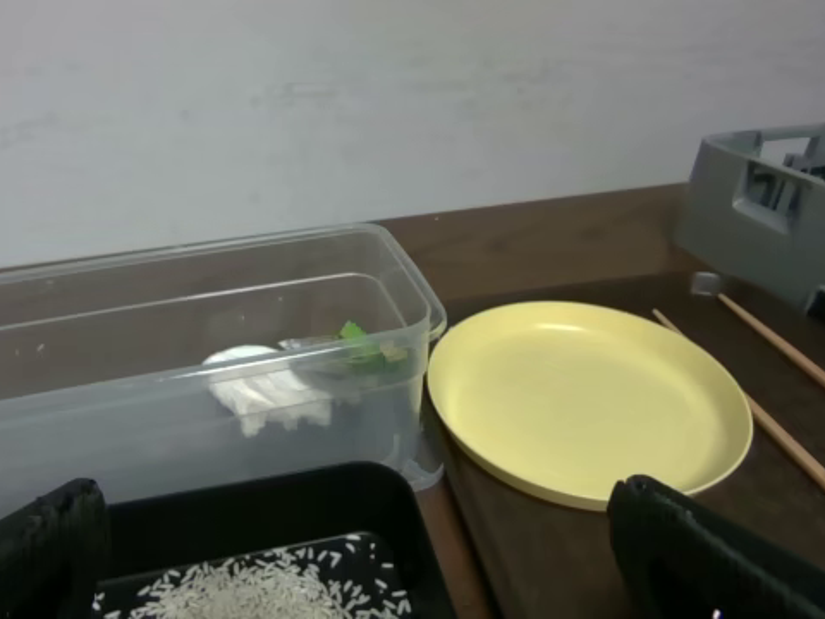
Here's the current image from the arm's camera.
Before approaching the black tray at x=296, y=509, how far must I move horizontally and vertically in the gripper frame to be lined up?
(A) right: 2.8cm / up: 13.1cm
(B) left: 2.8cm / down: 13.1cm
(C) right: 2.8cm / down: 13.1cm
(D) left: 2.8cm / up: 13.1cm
(B)
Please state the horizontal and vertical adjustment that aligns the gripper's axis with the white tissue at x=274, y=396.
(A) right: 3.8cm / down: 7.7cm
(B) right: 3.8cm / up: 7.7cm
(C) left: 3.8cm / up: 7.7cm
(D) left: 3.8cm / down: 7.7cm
(D)
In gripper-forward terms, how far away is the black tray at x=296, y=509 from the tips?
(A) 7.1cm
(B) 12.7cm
(B)
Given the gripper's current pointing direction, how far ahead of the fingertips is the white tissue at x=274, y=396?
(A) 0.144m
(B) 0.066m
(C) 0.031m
(A)
